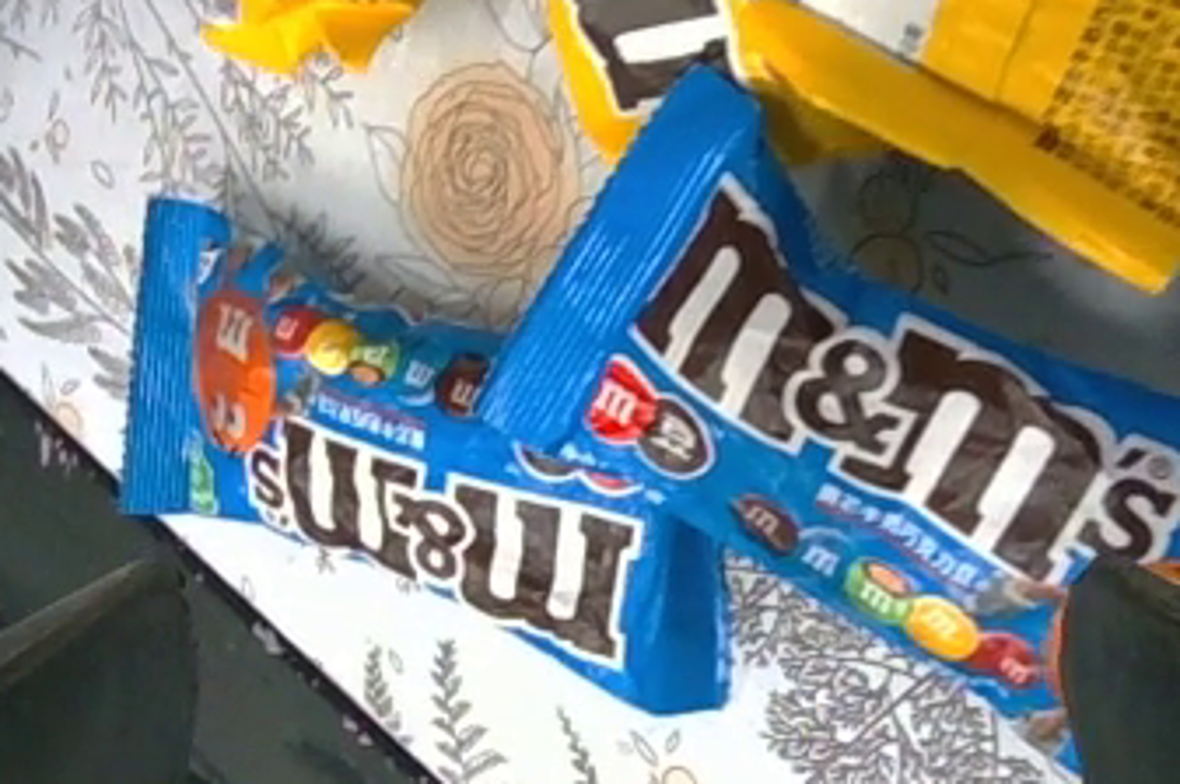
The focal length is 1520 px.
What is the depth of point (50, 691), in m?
0.11
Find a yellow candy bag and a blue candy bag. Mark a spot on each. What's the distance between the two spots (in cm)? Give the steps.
Yellow candy bag: pixel (1017, 19), depth ≈ 18.6 cm
Blue candy bag: pixel (306, 432), depth ≈ 27.5 cm
Offset across the image ≈ 11.9 cm
Depth offset = 27.5 − 18.6 = 8.9 cm
Straight-line distance = √(offset across the image² + depth offset²) = √(11.9² + 8.9²) = 14.9 cm
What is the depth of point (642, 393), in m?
0.23
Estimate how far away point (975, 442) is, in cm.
20.5
